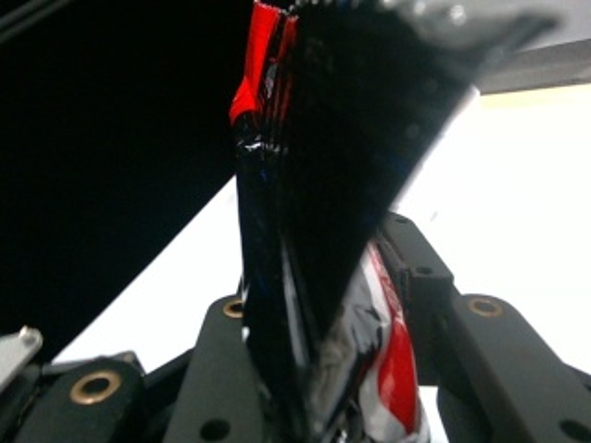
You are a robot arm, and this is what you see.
the spot at pixel (115, 305) depth:
51 cm
closest to lens, the spot at pixel (473, 251) or the spot at pixel (475, 126):
the spot at pixel (473, 251)
the spot at pixel (518, 128) depth (from camera):
37 cm
